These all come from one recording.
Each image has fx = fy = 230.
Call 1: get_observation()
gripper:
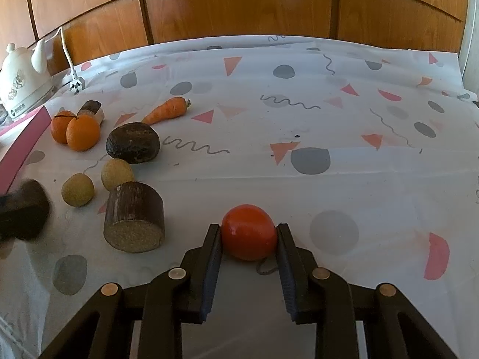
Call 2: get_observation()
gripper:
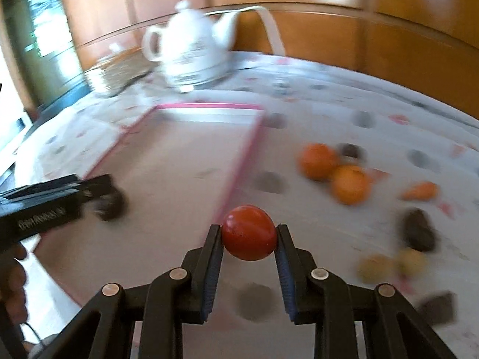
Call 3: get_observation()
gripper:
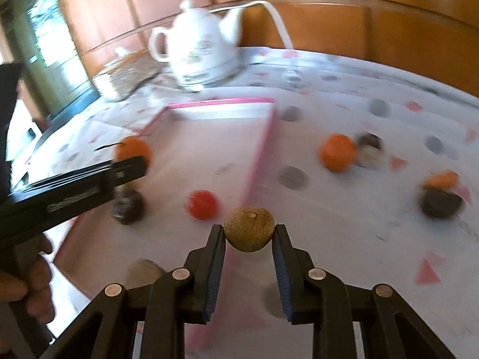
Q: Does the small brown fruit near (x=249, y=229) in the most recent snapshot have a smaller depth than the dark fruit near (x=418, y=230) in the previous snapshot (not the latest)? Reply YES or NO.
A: YES
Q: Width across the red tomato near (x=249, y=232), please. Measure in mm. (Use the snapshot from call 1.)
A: 27
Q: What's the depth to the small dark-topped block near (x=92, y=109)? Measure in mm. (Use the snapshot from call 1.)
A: 207
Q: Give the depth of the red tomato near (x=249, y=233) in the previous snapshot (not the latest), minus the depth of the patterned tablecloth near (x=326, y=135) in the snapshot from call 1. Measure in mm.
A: -88
